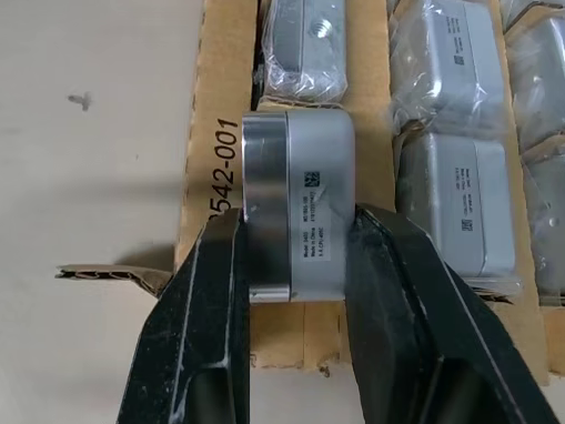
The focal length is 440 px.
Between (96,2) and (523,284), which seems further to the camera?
(96,2)

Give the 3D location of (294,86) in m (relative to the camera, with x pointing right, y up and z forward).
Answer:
(0.003, 0.034, 0.119)

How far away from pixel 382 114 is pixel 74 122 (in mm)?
101

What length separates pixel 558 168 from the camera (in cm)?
13.3

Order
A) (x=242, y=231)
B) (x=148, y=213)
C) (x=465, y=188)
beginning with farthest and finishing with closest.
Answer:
(x=148, y=213), (x=465, y=188), (x=242, y=231)

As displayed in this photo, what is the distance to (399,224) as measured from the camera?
0.087m

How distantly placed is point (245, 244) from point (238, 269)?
0.051 ft

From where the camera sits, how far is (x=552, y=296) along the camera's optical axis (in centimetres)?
12.8

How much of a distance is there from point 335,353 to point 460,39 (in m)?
0.097

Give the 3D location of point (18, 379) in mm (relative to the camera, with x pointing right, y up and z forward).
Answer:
(-73, -46, 118)

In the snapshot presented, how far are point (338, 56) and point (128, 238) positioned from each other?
3.34 inches

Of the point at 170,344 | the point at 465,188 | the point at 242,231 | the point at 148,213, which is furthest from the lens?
the point at 148,213

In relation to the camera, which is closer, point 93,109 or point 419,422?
point 419,422

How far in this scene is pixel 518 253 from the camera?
4.82 inches

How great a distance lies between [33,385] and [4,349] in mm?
13

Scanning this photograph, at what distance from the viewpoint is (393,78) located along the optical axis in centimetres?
13.7

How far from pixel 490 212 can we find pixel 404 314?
6.6 centimetres

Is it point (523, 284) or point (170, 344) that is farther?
point (523, 284)

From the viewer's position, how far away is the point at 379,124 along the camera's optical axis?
0.426 feet

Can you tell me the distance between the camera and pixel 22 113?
0.141m

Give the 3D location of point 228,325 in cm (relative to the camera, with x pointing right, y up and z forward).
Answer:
(-0.8, -1.6, 6.2)

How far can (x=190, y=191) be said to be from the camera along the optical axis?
11.5 centimetres

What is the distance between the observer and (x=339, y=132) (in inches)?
3.55
